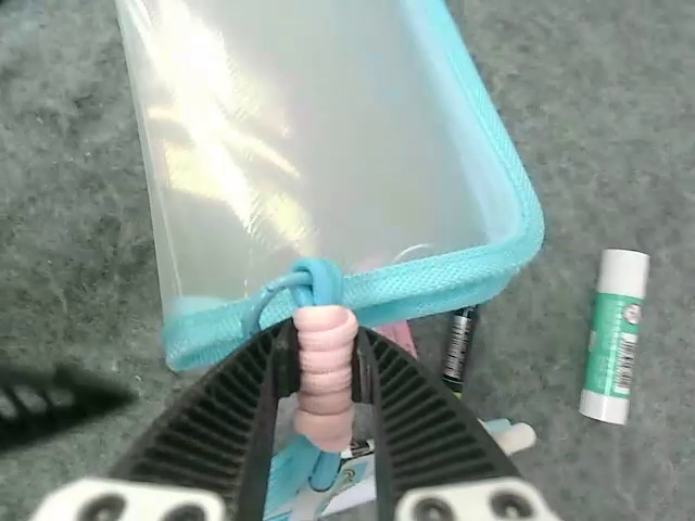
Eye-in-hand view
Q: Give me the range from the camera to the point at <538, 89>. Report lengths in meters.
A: 0.257
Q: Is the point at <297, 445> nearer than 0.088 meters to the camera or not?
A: no
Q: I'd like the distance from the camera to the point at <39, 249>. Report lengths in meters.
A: 0.206
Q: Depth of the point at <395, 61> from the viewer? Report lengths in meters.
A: 0.240
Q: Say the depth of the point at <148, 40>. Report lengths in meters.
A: 0.221
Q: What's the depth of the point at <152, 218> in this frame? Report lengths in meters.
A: 0.215
